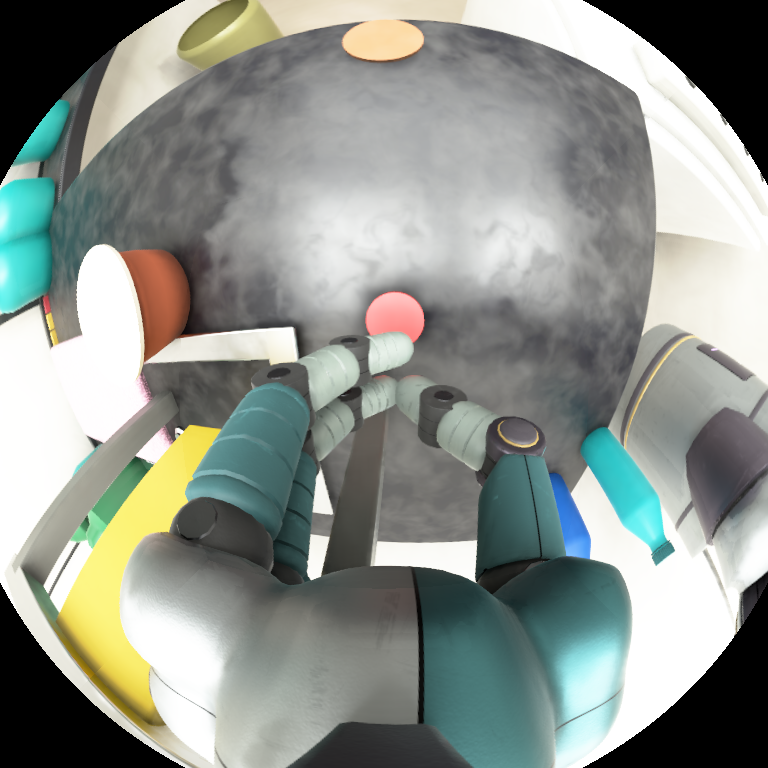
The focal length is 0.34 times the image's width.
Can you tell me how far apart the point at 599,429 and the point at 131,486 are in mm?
1012

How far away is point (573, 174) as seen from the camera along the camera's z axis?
0.543ft

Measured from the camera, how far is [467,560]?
0.503m

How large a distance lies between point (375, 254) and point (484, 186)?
0.135m

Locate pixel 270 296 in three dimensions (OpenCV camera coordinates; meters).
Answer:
(-0.128, -0.099, 0.264)

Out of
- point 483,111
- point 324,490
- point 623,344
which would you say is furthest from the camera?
point 324,490

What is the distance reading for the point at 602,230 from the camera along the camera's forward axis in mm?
190

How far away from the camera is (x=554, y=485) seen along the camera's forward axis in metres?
0.340

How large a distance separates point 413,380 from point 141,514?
282mm

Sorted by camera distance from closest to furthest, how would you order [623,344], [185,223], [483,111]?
[483,111] < [185,223] < [623,344]

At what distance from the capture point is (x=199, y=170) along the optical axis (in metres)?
0.183

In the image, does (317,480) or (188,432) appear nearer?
(188,432)

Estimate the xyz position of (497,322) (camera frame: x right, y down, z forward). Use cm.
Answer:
(12.4, -6.7, 26.2)

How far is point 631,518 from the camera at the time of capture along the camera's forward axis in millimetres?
191

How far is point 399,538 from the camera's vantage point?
0.482m

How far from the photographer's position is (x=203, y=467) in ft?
0.202

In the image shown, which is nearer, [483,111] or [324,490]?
[483,111]

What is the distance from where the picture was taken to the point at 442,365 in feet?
0.955

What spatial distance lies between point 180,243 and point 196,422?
0.909ft

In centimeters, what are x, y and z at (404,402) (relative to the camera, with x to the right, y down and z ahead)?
(1.4, 1.3, 18.1)

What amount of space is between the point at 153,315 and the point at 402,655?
1.068 ft

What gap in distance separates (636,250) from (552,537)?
14.52 inches
